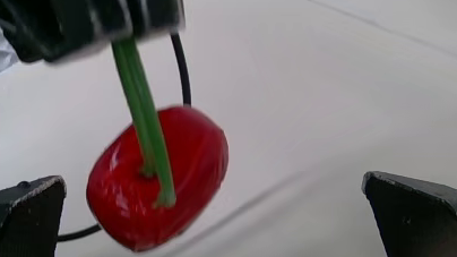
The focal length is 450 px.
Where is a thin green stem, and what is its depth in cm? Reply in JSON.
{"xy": [139, 112], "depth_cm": 8.4}
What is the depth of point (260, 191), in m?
0.315
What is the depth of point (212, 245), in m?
0.300
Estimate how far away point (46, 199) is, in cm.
9.7
